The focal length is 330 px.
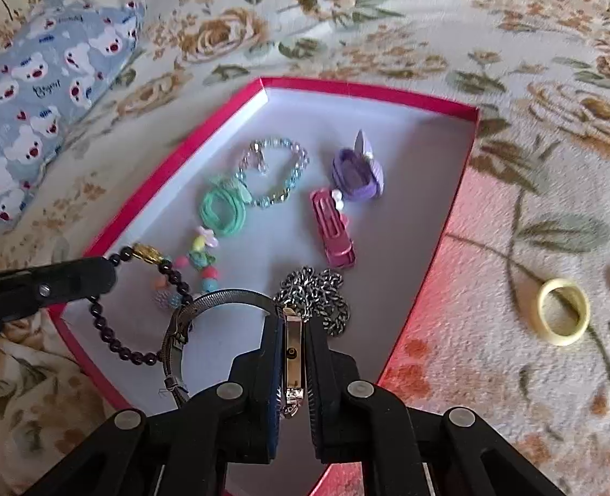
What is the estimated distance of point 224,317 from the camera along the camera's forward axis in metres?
0.187

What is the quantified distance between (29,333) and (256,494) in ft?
1.027

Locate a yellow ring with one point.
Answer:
[562, 312]

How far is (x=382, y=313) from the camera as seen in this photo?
16.6 centimetres

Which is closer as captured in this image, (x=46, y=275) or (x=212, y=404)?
(x=212, y=404)

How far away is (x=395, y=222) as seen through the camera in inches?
7.79

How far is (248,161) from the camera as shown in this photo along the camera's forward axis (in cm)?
26.4

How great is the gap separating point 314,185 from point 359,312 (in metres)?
0.101

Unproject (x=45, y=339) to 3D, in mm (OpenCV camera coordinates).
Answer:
(-258, 95, 250)

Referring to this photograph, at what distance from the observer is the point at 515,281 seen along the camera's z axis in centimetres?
15.7

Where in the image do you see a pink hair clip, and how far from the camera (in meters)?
(333,232), 0.193 meters

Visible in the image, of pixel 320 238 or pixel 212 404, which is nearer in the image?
pixel 212 404

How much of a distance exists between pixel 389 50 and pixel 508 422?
15.42 inches

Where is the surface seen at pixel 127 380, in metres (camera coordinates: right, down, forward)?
(-0.109, 0.084, 0.174)

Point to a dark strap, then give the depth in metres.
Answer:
(221, 296), 0.143 metres

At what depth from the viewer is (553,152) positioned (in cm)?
19.7

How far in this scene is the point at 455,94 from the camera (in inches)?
10.40

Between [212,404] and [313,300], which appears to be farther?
[313,300]

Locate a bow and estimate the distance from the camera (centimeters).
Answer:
[359, 174], 21.4 centimeters

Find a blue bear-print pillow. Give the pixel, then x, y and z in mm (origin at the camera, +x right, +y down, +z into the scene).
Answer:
(34, 101), at (-475, -256, 399)

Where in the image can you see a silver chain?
(315,299)

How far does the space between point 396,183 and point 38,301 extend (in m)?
0.217

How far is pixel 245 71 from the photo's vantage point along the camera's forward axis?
0.415 metres
